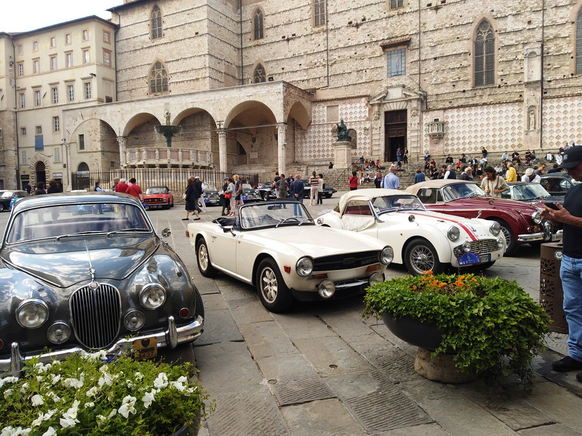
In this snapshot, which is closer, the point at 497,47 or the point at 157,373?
the point at 157,373

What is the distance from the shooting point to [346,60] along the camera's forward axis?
3269 centimetres

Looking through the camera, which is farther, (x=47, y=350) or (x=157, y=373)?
(x=47, y=350)

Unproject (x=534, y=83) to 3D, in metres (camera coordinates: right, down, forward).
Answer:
(15.47, -8.54, 26.38)

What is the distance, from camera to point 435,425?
2779 mm

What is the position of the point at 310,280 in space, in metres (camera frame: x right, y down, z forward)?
(0.23, 0.74, 4.92)

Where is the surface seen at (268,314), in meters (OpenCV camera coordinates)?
(-0.28, 1.22, 5.24)

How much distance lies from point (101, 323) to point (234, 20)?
39.0 meters

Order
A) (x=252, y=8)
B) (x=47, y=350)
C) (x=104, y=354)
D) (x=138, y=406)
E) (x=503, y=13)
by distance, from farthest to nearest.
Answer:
(x=252, y=8) > (x=503, y=13) > (x=47, y=350) > (x=104, y=354) > (x=138, y=406)

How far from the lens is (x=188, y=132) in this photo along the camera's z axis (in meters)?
36.7

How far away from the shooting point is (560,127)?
26.0m

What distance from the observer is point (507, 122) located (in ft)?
89.5

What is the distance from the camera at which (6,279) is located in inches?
134

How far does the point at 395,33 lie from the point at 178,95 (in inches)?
691

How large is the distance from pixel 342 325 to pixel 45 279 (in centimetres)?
304

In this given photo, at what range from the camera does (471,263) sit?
6.54m

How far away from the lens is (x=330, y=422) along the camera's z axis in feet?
9.38

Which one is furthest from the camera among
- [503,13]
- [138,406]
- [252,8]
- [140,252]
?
[252,8]

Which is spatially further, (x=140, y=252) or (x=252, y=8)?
(x=252, y=8)

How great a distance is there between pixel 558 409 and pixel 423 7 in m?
32.7

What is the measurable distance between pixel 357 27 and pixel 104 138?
24.0 m

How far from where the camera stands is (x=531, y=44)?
1048 inches

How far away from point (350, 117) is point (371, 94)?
228 cm
